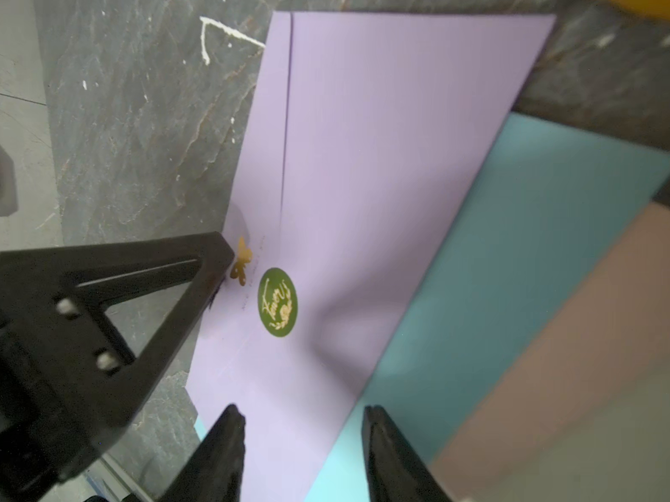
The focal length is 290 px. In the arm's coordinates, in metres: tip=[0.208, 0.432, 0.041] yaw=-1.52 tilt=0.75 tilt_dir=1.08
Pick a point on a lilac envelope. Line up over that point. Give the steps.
Lilac envelope: at (377, 154)
Spot straight below the gripper: (353, 380)
Offset right in the picture ≈ 0.008 m
Offset up in the picture ≈ 0.084 m
Picture right, in the arm's axes = (cos(yaw), sin(yaw)) = (cos(-1.52), sin(-1.52)) = (0.051, -0.999)
Picture up, in the arm's axes = (-sin(yaw), cos(yaw)) = (0.999, 0.051)
Move = offset right * picture right + offset up * picture up = 0.008 * (0.051, -0.999) + 0.084 * (0.999, 0.051) = (0.084, -0.004) m
New position = tip + move = (0.208, 0.432) + (0.084, -0.004) = (0.292, 0.428) m
Length of the move = sqrt(0.084^2 + (-0.004)^2) = 0.084 m
Already lined up (within 0.02 m)? 0.084 >= 0.02, so no
